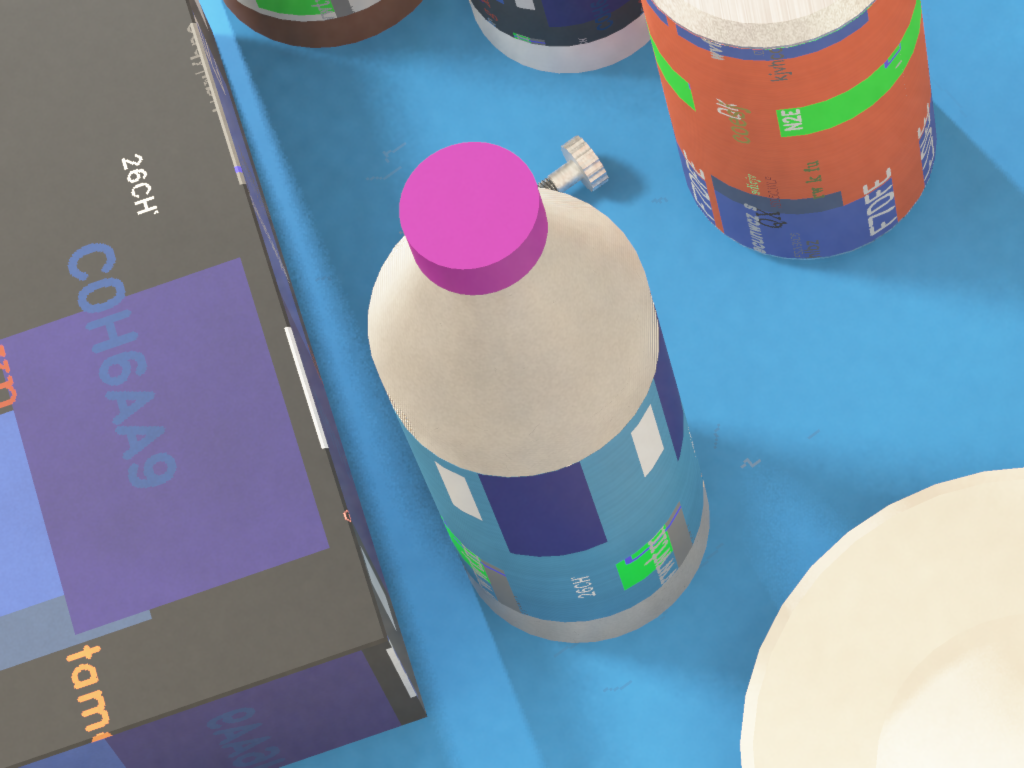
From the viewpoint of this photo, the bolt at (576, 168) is 1052 mm away.
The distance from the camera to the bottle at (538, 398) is 888 mm.
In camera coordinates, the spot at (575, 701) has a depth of 1004 mm.
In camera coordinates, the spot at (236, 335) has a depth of 995 mm.
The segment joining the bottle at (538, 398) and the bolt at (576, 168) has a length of 175 mm.
